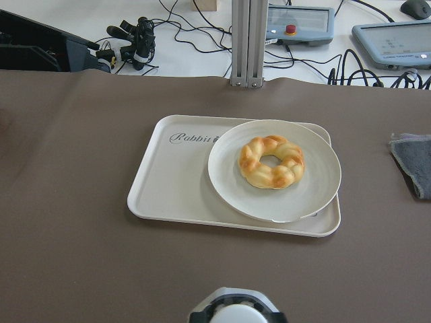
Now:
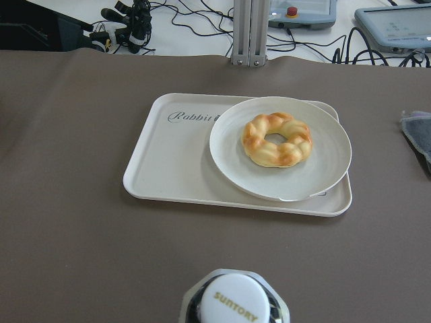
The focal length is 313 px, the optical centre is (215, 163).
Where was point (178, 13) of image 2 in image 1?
[180, 30]
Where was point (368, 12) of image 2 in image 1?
[365, 29]
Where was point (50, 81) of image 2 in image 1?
[58, 102]
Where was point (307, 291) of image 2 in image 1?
[296, 308]
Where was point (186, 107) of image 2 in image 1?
[187, 128]
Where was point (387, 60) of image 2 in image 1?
[380, 79]
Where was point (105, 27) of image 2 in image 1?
[110, 45]
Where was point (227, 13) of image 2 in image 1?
[228, 30]
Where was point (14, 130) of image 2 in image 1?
[25, 150]
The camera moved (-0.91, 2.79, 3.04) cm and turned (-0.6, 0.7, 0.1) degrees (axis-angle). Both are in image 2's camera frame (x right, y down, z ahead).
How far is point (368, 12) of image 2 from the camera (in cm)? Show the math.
Same point in image 1: (365, 29)
Lens distortion: small
Without the rotation = (365, 29) rotated by (0.6, -0.7, -0.1) degrees = (361, 26)
Shift in y = 26 - 12 = 14 px
Pixels from centre = 26 - 163 = -137 px
Depth = (focal length × move down - pixels from centre × move ahead) / shift = (313 × 2.79 - (-137) × 3.04) / 14 = (873.27 - (-416.48)) / 14 = 1289.75 / 14 = 92.1 cm
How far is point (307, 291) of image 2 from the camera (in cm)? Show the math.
Same point in image 1: (296, 308)
Lens distortion: small
Without the rotation = (296, 308) rotated by (0.6, -0.7, -0.1) degrees = (292, 303)
Shift in x = 292 - 307 = -15 px
Pixels from centre = 292 - 215 = 77 px
Depth = (focal length × move right - pixels from centre × move ahead) / shift = (313 × (-0.91) - 77 × 3.04) / (-15) = (-284.83 - 234.08) / (-15) = -518.91 / (-15) = 34.6 cm
